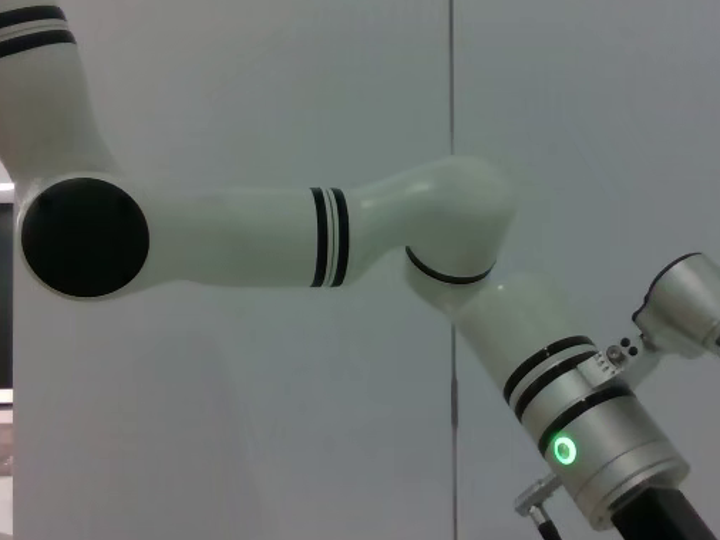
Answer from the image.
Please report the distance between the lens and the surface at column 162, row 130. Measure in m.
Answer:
Approx. 0.785m
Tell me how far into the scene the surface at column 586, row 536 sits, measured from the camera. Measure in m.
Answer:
Approx. 0.788m
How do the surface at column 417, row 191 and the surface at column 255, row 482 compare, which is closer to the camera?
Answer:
The surface at column 417, row 191
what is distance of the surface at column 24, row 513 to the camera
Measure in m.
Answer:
Approx. 0.767m
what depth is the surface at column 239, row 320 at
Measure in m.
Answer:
Approx. 0.785m
